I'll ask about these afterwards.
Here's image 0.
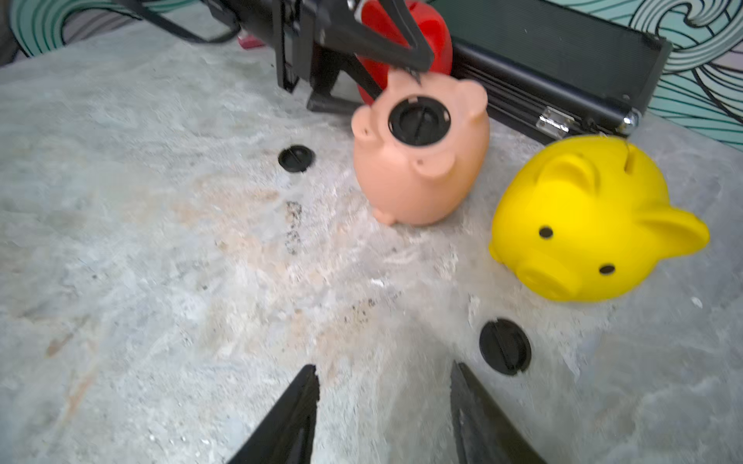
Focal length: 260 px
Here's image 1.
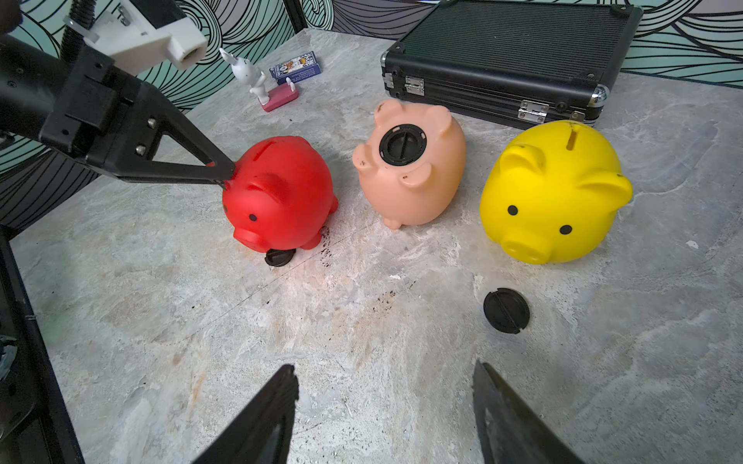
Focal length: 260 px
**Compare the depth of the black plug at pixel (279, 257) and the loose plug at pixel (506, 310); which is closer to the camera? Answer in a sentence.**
The nearer one is the loose plug.

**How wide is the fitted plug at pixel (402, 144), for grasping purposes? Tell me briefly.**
4.4 centimeters or so.

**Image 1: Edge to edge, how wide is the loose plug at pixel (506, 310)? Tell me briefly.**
3.9 centimeters, roughly.

